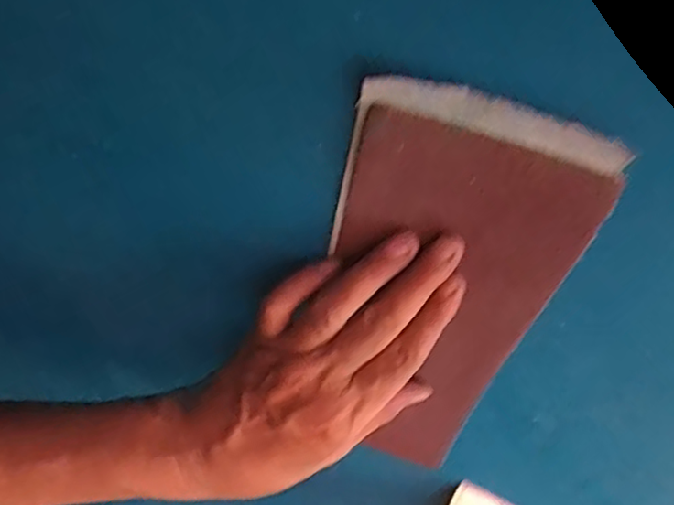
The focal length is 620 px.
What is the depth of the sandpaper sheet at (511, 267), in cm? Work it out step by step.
Edges: (505, 100), (387, 453)
Real size ~ 18.5 cm
Size in the image = sqrt((505 - 387)**2 + (453 - 100)**2) = 372 px
Distance = focal length * real size / size in the image = 620 * 18.5 / 372 = 30.8 cm
